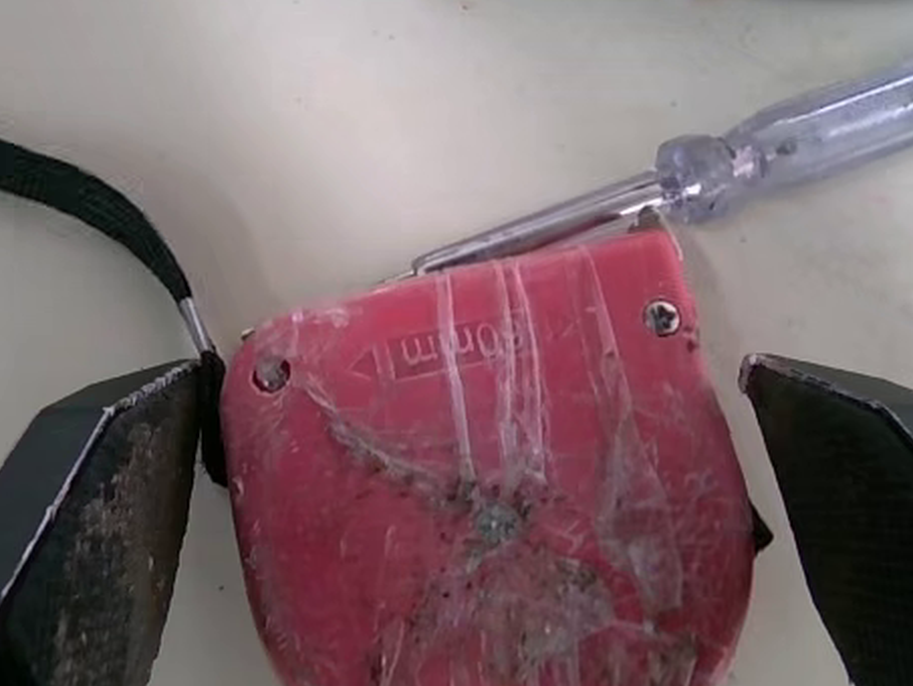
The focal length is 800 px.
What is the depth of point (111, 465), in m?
0.071
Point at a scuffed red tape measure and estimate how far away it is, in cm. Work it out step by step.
Location: (490, 539)
Endpoints: (248, 587), (737, 467)
Apparent size = √((737 - 248)² + (587 - 467)²) = 504 px
Real size ≈ 5.5 cm
Depth = focal length · real size / apparent size = 800 · 5.5 / 504 = 8.7 cm
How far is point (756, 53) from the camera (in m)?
0.121
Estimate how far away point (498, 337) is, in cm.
9.0
